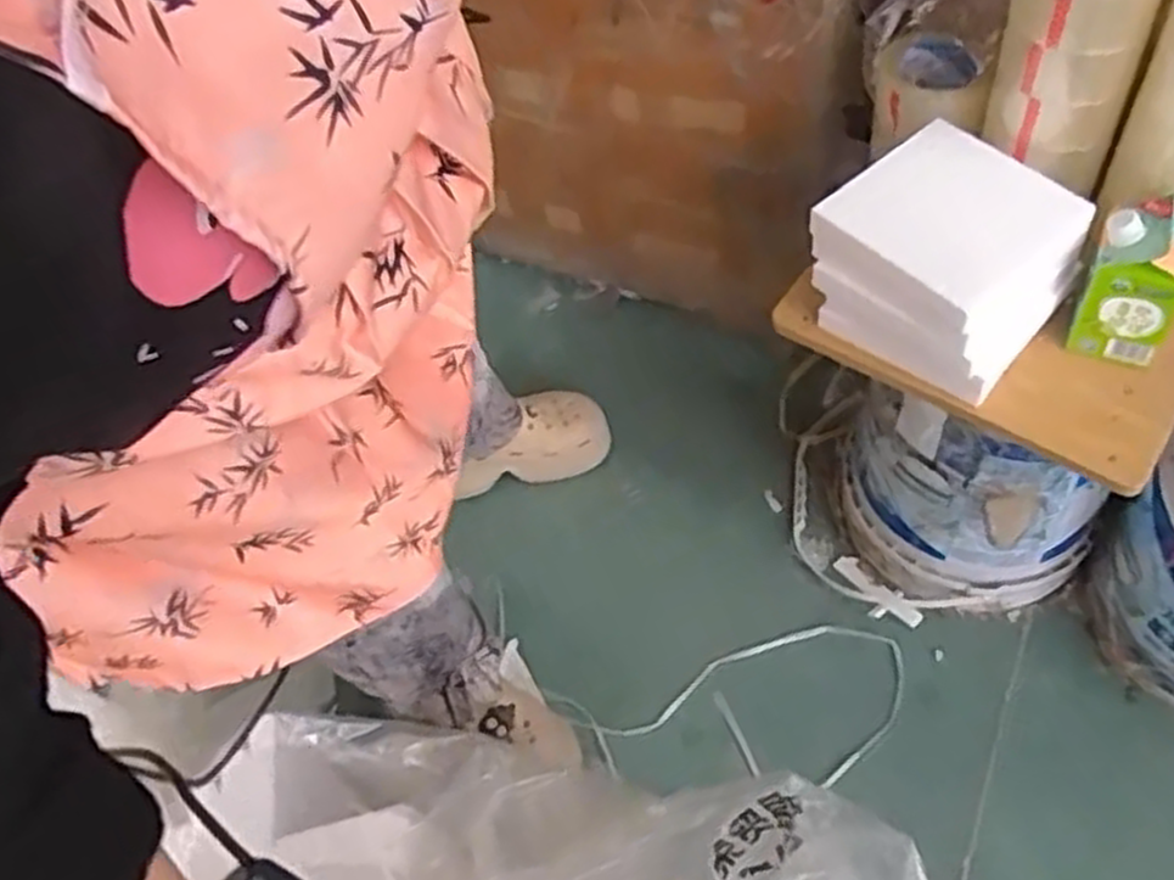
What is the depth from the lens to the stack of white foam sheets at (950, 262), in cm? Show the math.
Edge pixels: (819, 200), (1043, 326)
True size across the view ~ 22.3 cm
Size in the image = sqrt((1043 - 819)**2 + (326 - 200)**2) = 257 px
Focal length ~ 960 px
Distance = focal length * true size / size in the image = 960 * 22.3 / 257 = 83.3 cm
